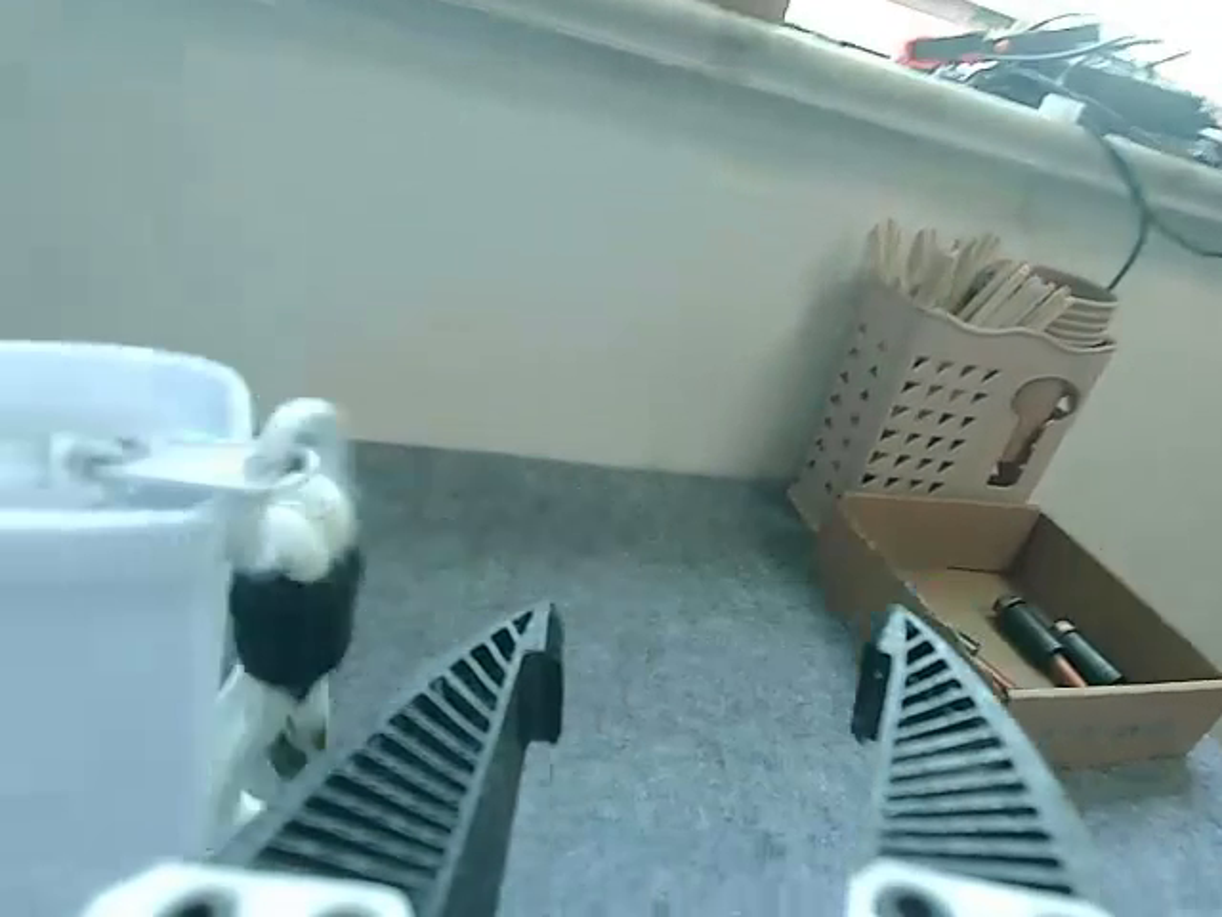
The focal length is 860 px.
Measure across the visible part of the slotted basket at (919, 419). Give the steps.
True size ≈ 14.9 cm
Edge pixels: (829, 397), (1048, 458)
Size in the image = √((1048 − 829)² + (458 − 397)²) = 227 px
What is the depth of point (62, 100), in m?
0.37
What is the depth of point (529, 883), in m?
0.28
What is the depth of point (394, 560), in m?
0.41
